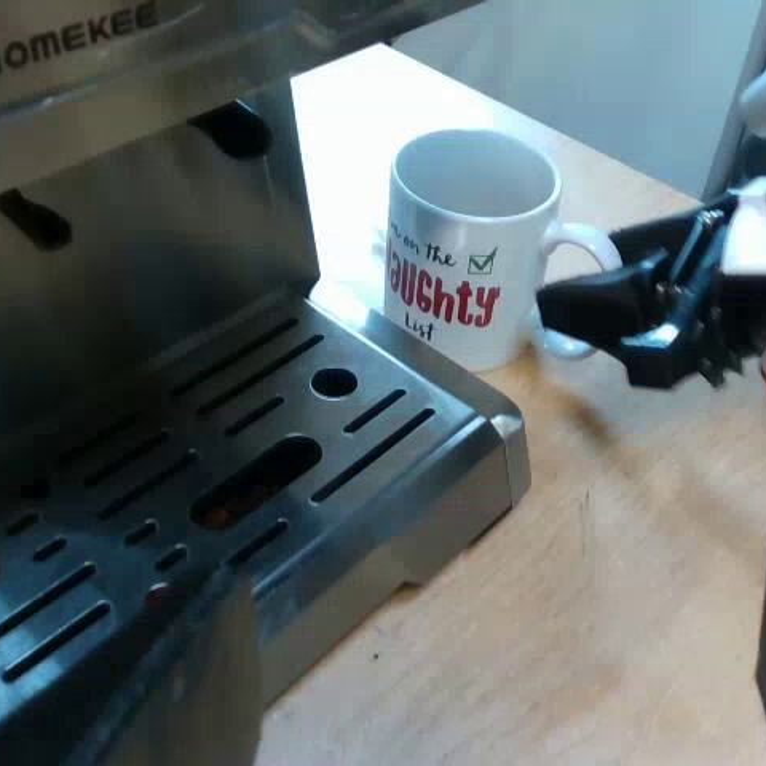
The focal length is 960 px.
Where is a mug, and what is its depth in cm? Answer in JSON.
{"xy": [468, 240], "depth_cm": 42.5}
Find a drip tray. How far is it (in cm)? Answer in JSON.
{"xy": [436, 439], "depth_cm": 37.2}
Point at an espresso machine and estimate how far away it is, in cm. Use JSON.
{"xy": [133, 240], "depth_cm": 34.5}
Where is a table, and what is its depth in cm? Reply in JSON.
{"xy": [675, 559], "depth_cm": 41.9}
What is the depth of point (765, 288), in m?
0.371
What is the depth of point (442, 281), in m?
0.443
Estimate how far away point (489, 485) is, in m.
0.386
